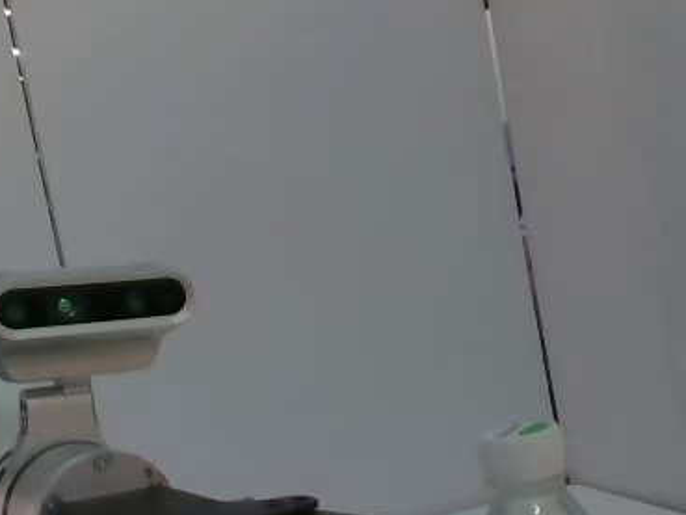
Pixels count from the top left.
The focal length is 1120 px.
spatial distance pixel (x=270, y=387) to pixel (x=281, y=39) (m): 0.291
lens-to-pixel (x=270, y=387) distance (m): 0.949
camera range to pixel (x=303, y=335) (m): 0.960
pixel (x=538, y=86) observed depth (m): 0.972
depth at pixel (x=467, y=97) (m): 1.011
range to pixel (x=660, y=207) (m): 0.859
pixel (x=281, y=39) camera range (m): 0.951
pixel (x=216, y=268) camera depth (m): 0.931
